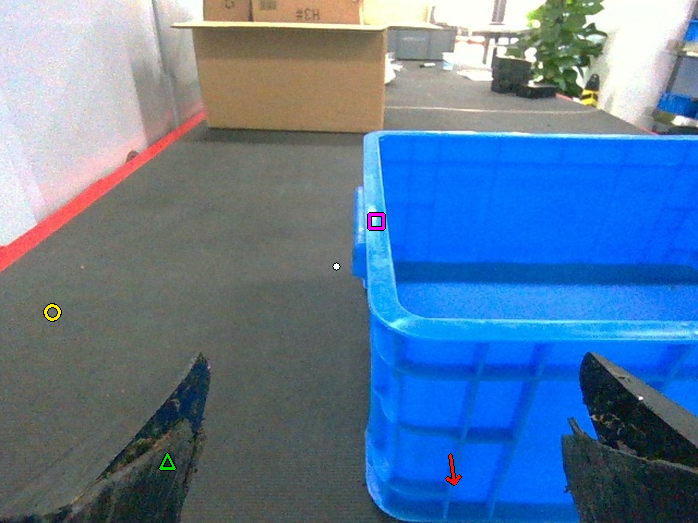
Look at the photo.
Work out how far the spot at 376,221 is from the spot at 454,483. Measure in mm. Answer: Looks like 166 mm.
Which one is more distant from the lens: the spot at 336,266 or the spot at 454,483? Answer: The farther one is the spot at 336,266.
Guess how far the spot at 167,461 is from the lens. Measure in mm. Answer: 79 mm or so.
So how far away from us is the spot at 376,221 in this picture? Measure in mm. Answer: 286 mm, roughly.
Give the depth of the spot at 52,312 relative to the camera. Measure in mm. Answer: Approximately 474 mm.
